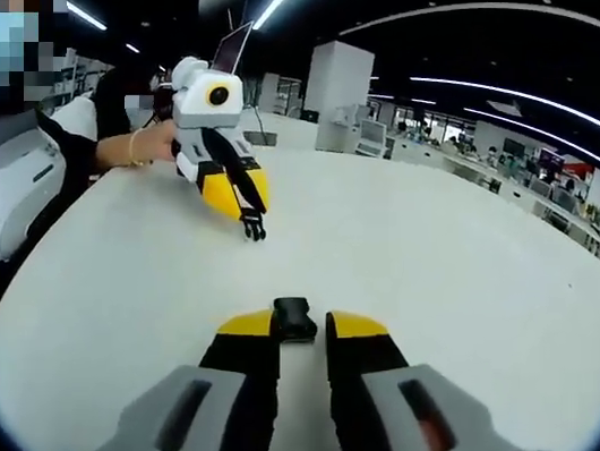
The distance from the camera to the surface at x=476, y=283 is 19 cm.
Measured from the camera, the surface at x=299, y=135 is 204 cm away.
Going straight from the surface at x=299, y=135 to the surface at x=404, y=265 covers 202 cm.
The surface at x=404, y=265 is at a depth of 22 cm.
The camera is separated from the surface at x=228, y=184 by 21 cm.
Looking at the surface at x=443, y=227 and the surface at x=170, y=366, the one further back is the surface at x=443, y=227.
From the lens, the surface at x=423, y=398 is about 5 cm away.
